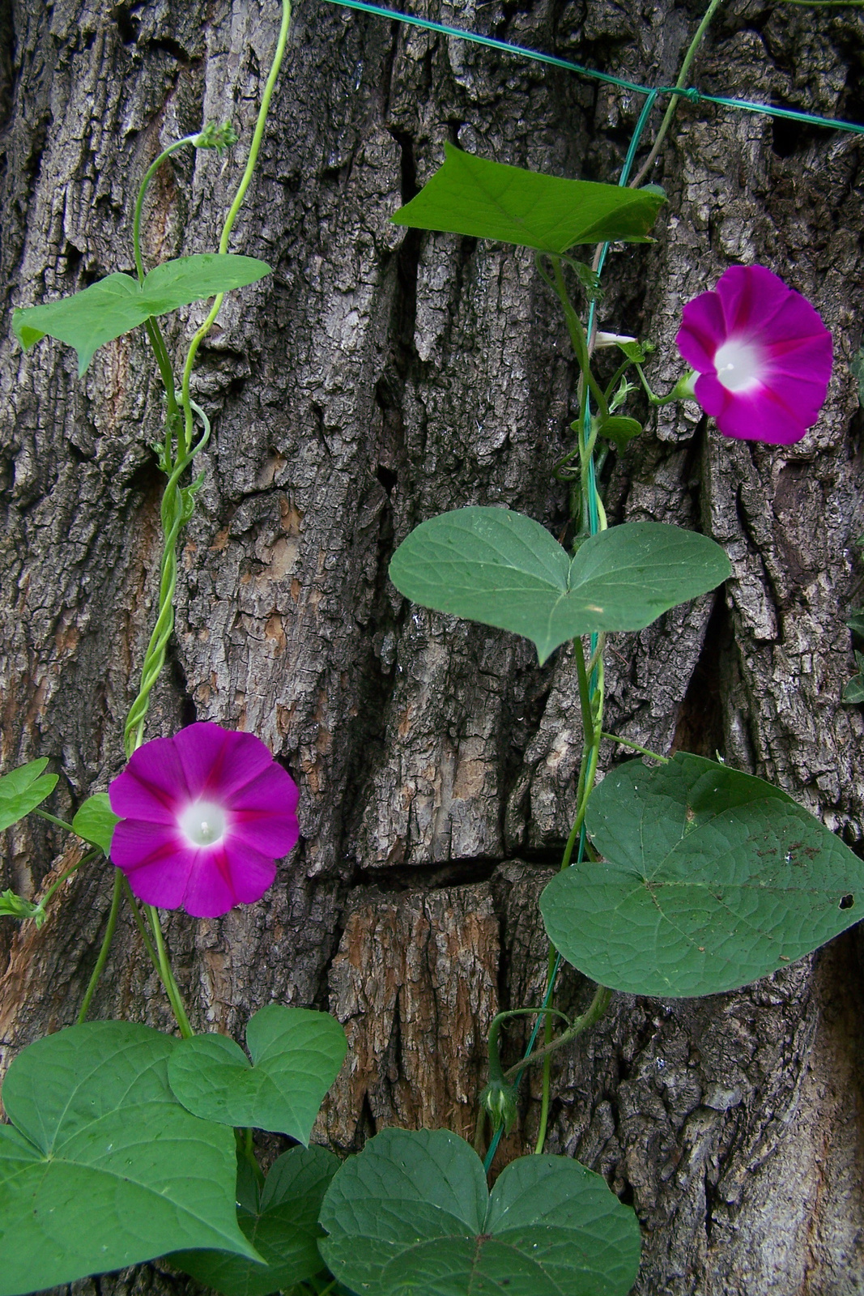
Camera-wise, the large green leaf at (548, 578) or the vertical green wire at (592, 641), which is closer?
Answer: The large green leaf
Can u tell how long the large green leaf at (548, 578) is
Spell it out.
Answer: Nine centimetres
